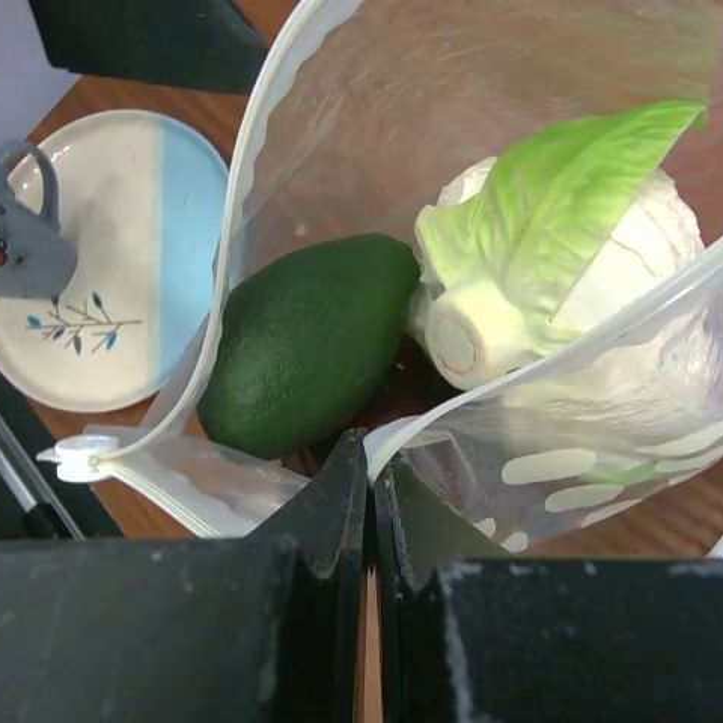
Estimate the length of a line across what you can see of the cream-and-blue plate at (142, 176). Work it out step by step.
Real size: about 20.7 cm
Edges: (48, 404), (171, 119)
Size in pixels = sqrt((171 - 48)^2 + (404 - 119)^2) = 310 px
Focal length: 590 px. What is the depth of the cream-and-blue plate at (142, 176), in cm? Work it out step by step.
Depth = focal length * real size / size in pixels = 590 * 20.7 / 310 = 39.4 cm
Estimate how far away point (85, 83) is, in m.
0.433
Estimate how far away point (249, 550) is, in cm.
3.4
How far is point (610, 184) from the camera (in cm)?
15.6
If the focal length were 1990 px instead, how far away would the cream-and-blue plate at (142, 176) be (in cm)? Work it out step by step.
Depth = focal length * real size / size in pixels = 1990 * 20.7 / 310 = 132.9 cm
